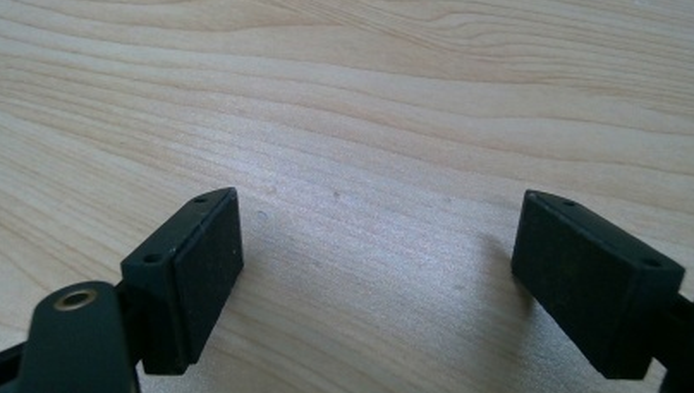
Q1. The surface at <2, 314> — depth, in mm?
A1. 97 millimetres.

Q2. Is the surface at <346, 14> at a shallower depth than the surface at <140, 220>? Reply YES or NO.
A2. NO.

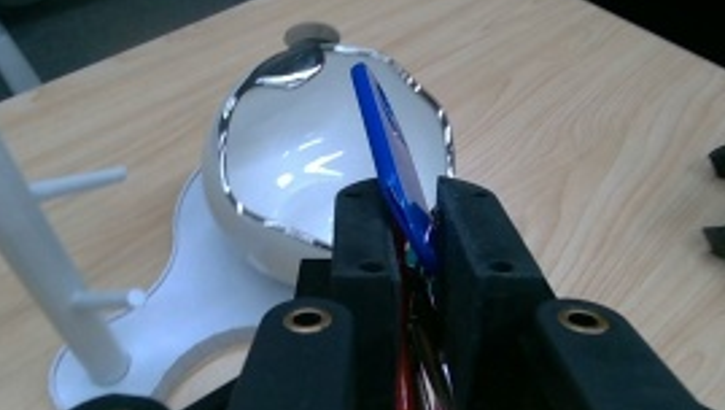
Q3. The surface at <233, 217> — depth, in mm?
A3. 277 millimetres.

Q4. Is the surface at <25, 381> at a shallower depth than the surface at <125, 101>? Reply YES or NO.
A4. YES.

